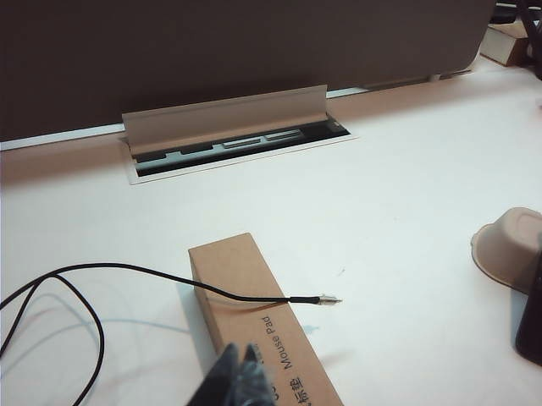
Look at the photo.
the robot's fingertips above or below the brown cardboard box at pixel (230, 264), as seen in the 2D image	Below.
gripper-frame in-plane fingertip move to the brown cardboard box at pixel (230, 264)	3.9 centimeters to the left / 15.0 centimeters down.
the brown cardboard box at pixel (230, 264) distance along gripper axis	23.0 centimeters.
